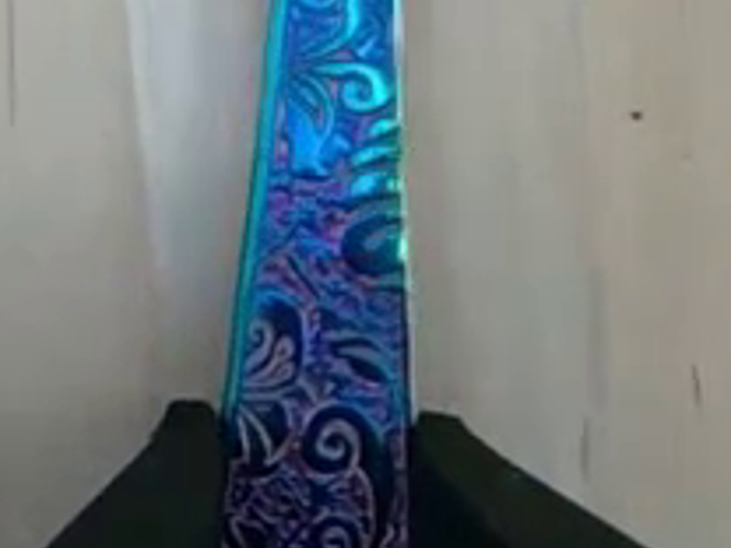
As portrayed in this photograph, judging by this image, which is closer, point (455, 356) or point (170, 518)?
point (170, 518)

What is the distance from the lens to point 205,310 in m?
0.105

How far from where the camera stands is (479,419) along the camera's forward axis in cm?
10.7

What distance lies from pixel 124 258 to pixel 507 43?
4.1 centimetres

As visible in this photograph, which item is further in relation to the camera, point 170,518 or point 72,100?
point 72,100

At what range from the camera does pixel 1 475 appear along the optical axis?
0.099 m

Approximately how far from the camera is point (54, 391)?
100 mm

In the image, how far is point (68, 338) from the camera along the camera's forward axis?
10.1 centimetres

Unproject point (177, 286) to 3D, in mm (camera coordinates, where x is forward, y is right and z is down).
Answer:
(104, -17, 1)

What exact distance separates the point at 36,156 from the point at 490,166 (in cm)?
4.2

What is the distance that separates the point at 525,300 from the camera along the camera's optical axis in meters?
0.107

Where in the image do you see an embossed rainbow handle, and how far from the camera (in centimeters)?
(318, 353), 10.1 centimeters

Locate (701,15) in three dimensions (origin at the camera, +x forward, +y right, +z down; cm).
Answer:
(11.2, 3.1, -2.4)

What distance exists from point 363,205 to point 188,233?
0.054ft

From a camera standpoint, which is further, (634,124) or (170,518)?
(634,124)

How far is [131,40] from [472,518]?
0.052 m

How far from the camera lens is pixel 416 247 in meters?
0.106

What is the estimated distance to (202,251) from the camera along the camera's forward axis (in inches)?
4.13
